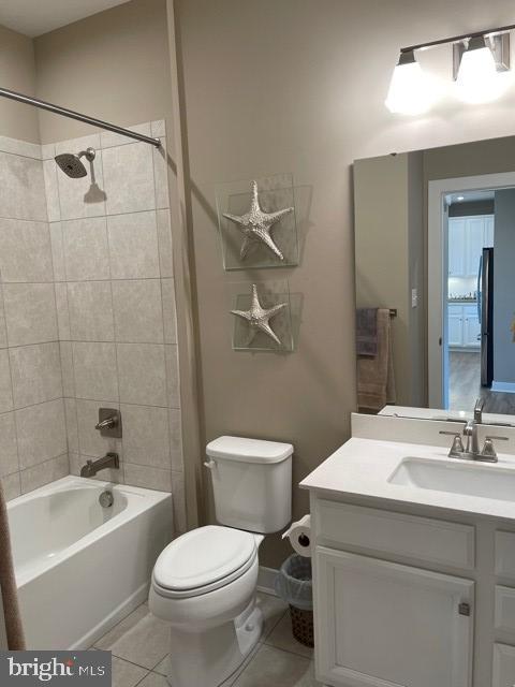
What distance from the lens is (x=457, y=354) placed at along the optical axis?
6.78 feet

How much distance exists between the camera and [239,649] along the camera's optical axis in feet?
6.93

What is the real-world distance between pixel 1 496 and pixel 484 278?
1.83 metres

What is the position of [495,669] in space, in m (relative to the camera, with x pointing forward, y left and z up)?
(1.54, -0.69, -0.94)

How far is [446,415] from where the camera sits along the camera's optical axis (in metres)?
2.07

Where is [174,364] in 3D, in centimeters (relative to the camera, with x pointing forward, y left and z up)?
(263, 41, -10)

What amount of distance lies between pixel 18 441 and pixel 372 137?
2219mm

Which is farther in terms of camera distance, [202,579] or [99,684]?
[202,579]

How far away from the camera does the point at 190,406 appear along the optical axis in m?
2.61

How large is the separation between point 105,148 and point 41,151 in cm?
46

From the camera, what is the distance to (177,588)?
1.83 m

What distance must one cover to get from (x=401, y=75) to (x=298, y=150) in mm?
505

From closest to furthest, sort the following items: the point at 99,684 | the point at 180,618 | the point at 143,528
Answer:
1. the point at 99,684
2. the point at 180,618
3. the point at 143,528

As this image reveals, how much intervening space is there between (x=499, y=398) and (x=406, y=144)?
3.34ft

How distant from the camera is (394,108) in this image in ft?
6.40

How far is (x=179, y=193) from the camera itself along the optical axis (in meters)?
2.49

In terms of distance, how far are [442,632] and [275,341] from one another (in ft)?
4.13

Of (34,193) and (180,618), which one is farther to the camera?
(34,193)

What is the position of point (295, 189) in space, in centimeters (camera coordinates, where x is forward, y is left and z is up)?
(225, -16, 65)

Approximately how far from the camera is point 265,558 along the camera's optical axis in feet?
8.37

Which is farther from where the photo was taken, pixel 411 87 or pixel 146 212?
pixel 146 212

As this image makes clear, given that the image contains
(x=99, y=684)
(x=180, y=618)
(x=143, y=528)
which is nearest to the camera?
(x=99, y=684)

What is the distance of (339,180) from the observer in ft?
7.06
